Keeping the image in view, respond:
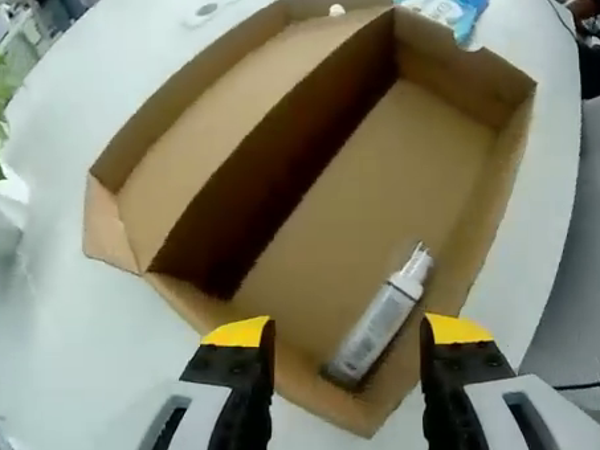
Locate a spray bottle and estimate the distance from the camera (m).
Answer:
(378,319), 0.179 m

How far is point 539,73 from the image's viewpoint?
0.25 meters

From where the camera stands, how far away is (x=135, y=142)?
0.24 m

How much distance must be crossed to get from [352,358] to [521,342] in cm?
16.5

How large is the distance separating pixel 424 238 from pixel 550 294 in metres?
0.16

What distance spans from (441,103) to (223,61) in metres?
0.25

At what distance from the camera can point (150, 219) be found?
0.545 ft

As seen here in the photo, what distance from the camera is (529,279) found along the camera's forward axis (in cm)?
19.5

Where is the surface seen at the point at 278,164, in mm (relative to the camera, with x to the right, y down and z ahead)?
(-16, -44, 204)

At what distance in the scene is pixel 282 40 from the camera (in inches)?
10.05

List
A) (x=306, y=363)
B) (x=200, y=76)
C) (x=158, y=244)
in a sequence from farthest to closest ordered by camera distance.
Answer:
(x=200, y=76), (x=306, y=363), (x=158, y=244)

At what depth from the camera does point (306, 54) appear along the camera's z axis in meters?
0.19

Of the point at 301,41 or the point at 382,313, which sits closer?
the point at 382,313

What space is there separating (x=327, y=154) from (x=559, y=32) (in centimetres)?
60.4

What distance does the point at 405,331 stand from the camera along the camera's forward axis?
0.18m

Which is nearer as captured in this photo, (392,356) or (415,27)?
(392,356)

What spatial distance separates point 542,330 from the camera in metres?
0.19

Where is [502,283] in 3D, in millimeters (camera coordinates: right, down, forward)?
(178, 59, 199)
